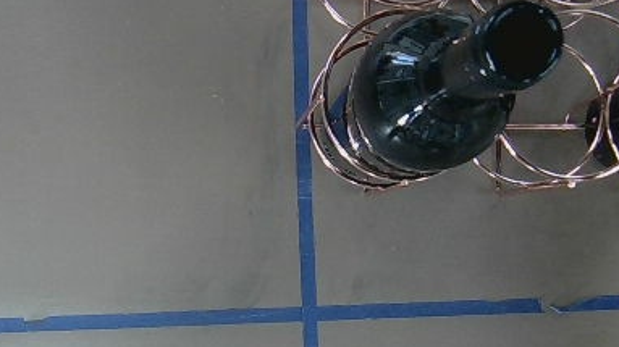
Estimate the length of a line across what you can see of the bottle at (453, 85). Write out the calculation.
Actual size ≈ 6.7 cm
Opposite edges: (385, 29), (503, 125)
Size in the image = sqrt((503 - 385)^2 + (125 - 29)^2) = 152 px
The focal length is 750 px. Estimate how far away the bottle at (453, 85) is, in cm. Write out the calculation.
Distance from the camera = focal length * actual size / size in the image = 750 * 6.7 / 152 = 33.1 cm
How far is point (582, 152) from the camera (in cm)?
49.0
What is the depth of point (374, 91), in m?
0.33
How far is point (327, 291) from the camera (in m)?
0.49
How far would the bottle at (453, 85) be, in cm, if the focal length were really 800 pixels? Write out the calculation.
Distance from the camera = focal length * actual size / size in the image = 800 * 6.7 / 152 = 35.3 cm
